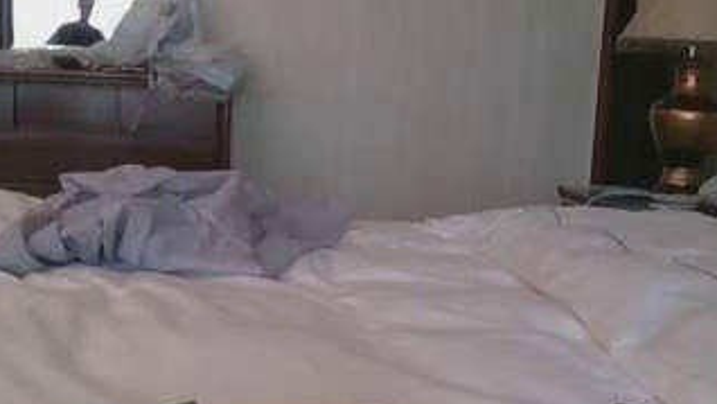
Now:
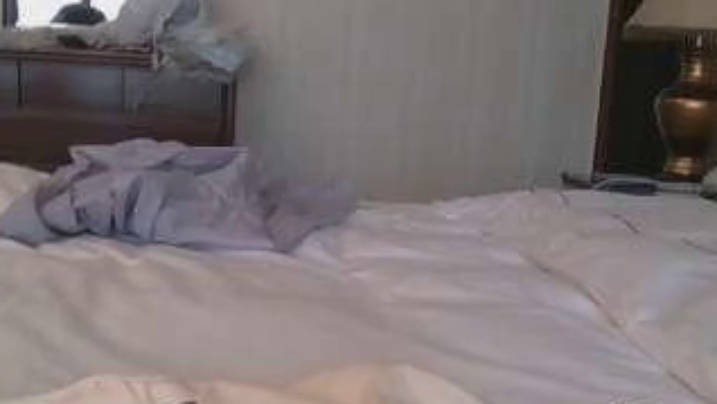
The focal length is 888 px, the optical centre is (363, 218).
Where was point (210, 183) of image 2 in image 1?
[199, 209]
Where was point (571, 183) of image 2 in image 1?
[567, 197]
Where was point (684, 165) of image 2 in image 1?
[680, 176]
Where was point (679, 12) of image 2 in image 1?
[672, 23]
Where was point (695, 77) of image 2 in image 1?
[689, 89]
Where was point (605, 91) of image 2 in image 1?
[601, 102]
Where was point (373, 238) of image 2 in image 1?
[365, 259]
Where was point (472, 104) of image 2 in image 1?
[469, 118]
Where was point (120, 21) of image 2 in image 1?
[115, 41]
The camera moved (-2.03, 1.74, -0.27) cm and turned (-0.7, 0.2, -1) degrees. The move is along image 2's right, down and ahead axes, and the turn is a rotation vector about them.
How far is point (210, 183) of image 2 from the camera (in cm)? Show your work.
In image 1: (199, 209)
Lens distortion: small
Without the rotation = (199, 209) rotated by (0.7, -0.2, 1) degrees = (196, 195)
Parallax in x = 196 - 210 = -14 px
Pixels from centre = 196 - 363 = -167 px
Depth = (focal length × move right - pixels from centre × move ahead) / parallax = (888 × (-2.03) - (-167) × (-0.27)) / (-14) = (-1802.64 - 45.09) / (-14) = -1847.73 / (-14) = 132.0 cm
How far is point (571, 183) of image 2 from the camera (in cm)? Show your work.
In image 1: (567, 197)
Lens distortion: small
Without the rotation = (567, 197) rotated by (0.7, -0.2, 1) degrees = (564, 190)
Parallax in x = 564 - 571 = -7 px, too small to triangulate
Depth ≈ 261.3 cm
